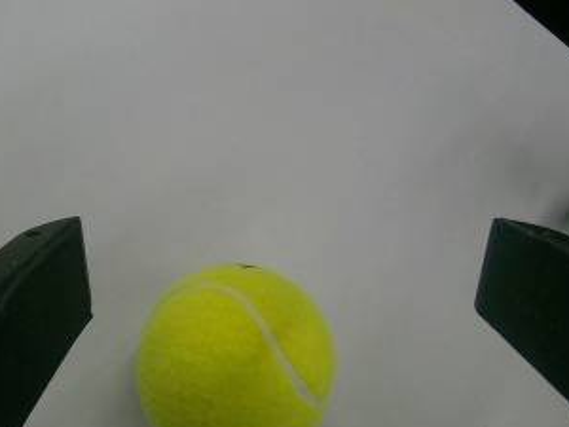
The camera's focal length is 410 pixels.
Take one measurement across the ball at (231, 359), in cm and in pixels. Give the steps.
Actual size ≈ 6.2 cm
Opposite edges: (137, 359), (334, 359)
Size in the image = 334 - 137 = 197 px
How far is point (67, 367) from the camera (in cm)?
15.8
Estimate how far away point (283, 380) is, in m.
0.116
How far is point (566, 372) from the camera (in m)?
0.075
